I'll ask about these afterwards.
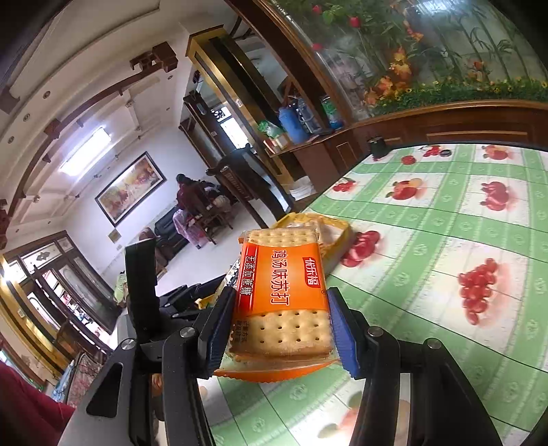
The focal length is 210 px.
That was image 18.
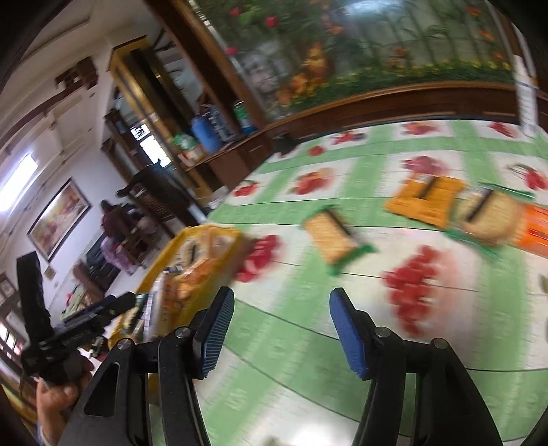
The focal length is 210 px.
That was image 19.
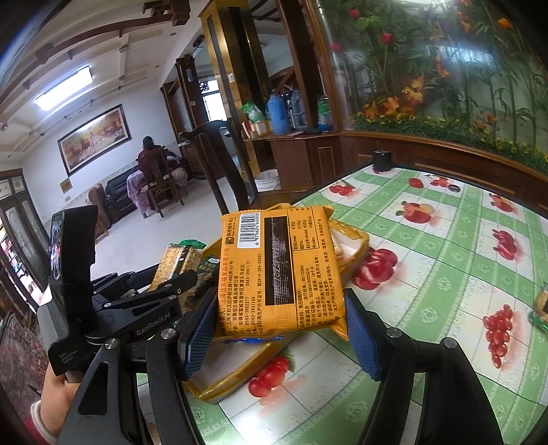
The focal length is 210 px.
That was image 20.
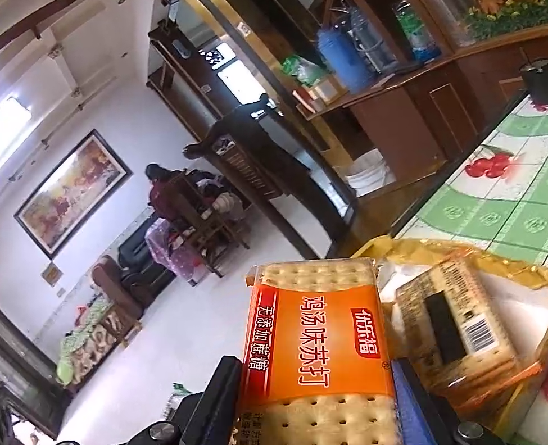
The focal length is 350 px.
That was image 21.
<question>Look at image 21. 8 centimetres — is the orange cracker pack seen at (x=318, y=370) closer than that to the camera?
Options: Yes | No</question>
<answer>No</answer>
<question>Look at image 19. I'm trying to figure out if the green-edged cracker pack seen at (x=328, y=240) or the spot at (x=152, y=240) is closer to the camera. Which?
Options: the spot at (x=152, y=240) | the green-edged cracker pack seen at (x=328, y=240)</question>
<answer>the green-edged cracker pack seen at (x=328, y=240)</answer>
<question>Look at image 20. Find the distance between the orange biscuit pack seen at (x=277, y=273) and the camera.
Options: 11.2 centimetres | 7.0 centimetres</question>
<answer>11.2 centimetres</answer>
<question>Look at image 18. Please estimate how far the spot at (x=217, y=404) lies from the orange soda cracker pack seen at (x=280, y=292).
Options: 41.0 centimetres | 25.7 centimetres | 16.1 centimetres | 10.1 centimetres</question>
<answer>25.7 centimetres</answer>
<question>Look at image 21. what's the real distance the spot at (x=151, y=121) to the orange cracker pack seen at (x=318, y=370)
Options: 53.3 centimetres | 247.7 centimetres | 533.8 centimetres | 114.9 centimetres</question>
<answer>533.8 centimetres</answer>
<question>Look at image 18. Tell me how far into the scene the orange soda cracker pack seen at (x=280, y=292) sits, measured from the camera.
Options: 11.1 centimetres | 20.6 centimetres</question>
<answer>11.1 centimetres</answer>
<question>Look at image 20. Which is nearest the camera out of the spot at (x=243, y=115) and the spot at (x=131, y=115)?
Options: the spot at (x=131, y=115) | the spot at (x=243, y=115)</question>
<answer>the spot at (x=243, y=115)</answer>
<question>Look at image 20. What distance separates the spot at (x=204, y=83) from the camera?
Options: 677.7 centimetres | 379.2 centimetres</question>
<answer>379.2 centimetres</answer>
